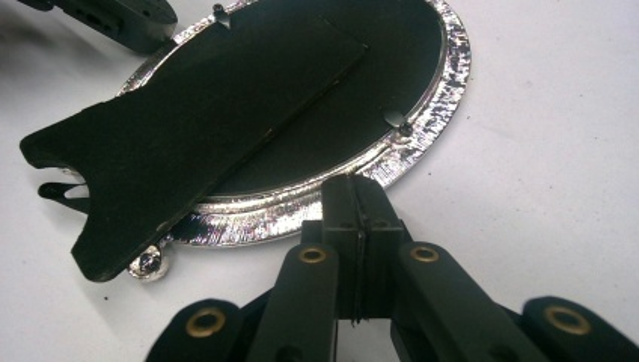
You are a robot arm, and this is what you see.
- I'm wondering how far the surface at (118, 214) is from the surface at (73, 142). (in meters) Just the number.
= 0.036
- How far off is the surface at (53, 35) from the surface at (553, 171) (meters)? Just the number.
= 0.246
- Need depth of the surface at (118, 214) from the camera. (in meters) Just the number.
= 0.099
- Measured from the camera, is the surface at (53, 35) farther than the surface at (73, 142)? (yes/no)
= yes
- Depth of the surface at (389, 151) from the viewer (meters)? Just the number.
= 0.120
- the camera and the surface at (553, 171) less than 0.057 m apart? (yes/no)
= no
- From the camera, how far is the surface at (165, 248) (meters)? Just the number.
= 0.110
